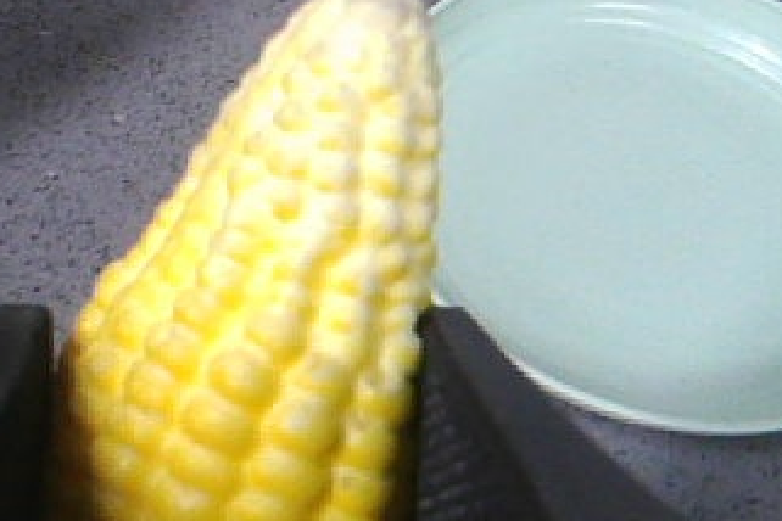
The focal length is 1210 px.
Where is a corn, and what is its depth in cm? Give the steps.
Location: (225, 519)
Endpoints: (74, 335), (415, 360)
Span in the image = sqrt((415 - 74)^2 + (360 - 335)^2) = 342 px
True span: about 3.1 cm
Distance from the camera = focal length * true span / span in the image = 1210 * 3.1 / 342 = 11.0 cm
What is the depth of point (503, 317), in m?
0.386
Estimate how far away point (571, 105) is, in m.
0.446
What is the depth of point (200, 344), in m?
0.104
